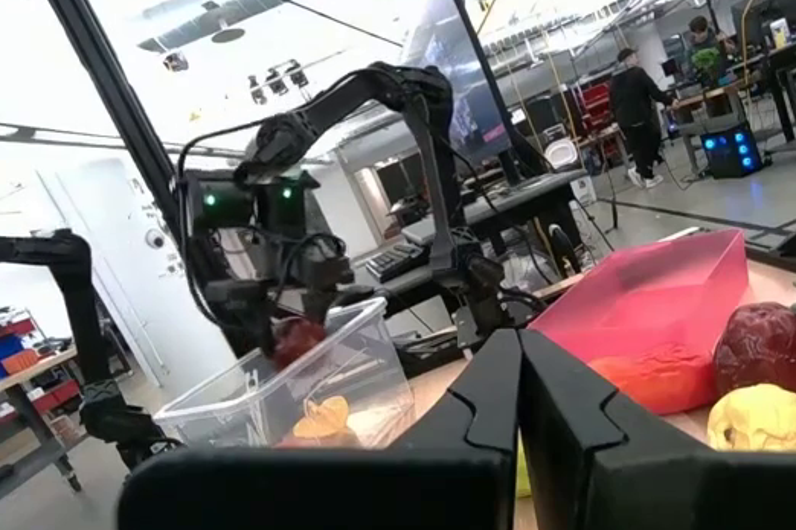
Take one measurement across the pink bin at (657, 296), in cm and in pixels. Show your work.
Real span ~ 25.5 cm
Opposite edges: (533, 322), (745, 286)
Span in pixels = sqrt((745 - 533)**2 + (322 - 286)**2) = 215 px
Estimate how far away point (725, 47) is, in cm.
400.4
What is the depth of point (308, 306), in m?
0.60
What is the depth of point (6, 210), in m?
3.40
